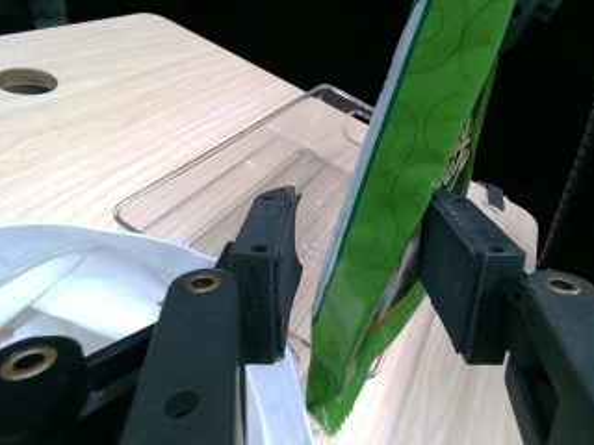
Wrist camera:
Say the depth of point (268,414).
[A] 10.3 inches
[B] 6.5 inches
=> [B] 6.5 inches
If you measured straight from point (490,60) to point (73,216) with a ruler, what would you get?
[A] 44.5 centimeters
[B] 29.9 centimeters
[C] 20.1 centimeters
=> [B] 29.9 centimeters
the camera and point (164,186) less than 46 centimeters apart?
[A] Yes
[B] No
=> [A] Yes
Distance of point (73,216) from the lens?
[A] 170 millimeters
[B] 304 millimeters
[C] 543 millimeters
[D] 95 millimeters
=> [B] 304 millimeters
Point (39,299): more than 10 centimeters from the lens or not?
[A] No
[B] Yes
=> [B] Yes
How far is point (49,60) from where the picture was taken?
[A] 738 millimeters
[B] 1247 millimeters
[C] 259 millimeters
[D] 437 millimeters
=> [D] 437 millimeters
